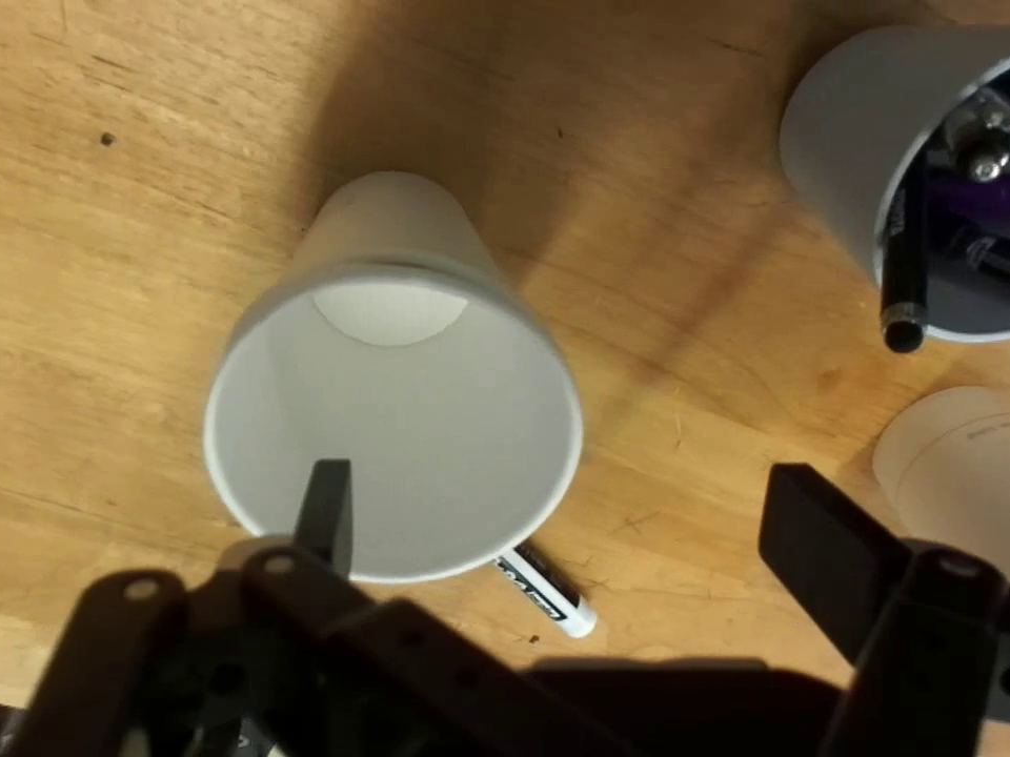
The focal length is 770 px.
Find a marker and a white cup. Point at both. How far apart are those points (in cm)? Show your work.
Marker: at (572, 621), depth ~ 36.0 cm
White cup: at (395, 371), depth ~ 27.1 cm
Gap across the image ~ 14.1 cm
Depth gap = 36.0 - 27.1 = 8.9 cm
Straight-line distance = sqrt(gap across the image**2 + depth gap**2) = sqrt(14.1**2 + 8.9**2) = 16.7 cm
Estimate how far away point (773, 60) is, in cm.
24.6
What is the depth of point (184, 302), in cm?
28.5
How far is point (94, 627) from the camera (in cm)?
9.9
